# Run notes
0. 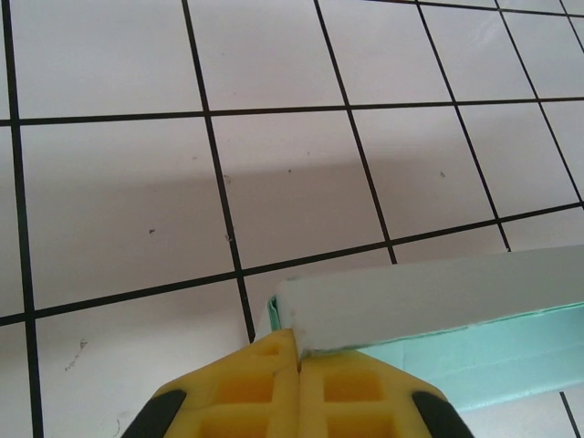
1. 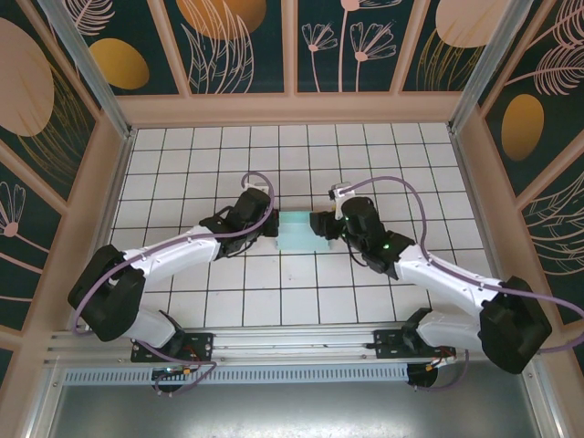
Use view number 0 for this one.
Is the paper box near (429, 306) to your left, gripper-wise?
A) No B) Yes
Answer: A) No
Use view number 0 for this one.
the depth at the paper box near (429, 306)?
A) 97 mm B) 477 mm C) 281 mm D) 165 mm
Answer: A) 97 mm
